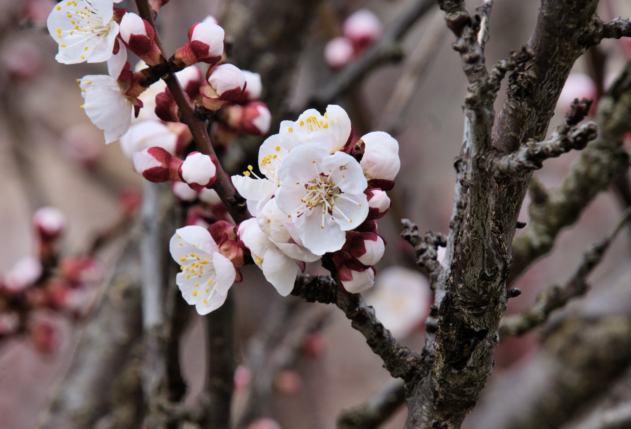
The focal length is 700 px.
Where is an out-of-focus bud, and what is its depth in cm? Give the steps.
Location: (148, 138)
Endpoints: (119, 140), (178, 136)
Size in the image = √((178 - 119)² + (140 - 136)²) = 59 px
True size ≈ 1.7 cm
Depth = focal length · true size / size in the image = 700 · 1.7 / 59 = 20.2 cm
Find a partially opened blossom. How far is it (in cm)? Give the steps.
Location: (201, 269)
Endpoints: (186, 226), (215, 308)
Size in the image = √((215 - 186)² + (308 - 226)²) = 87 px
True size ≈ 2.1 cm
Depth = focal length · true size / size in the image = 700 · 2.1 / 87 = 16.9 cm
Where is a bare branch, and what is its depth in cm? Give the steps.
Location: (361, 323)
Endpoints: (304, 274), (418, 373)
Size in the image = √((418 - 304)² + (373 - 274)²) = 151 px
True size ≈ 3.6 cm
Depth = focal length · true size / size in the image = 700 · 3.6 / 151 = 16.7 cm
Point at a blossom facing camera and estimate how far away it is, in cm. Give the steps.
Location: (321, 195)
Endpoints: (308, 143), (335, 250)
Size in the image = √((335 - 308)² + (250 - 143)²) = 110 px
True size ≈ 2.4 cm
Depth = focal length · true size / size in the image = 700 · 2.4 / 110 = 15.3 cm
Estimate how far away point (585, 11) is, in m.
0.138
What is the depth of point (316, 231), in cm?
15.1
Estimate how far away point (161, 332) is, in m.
0.242
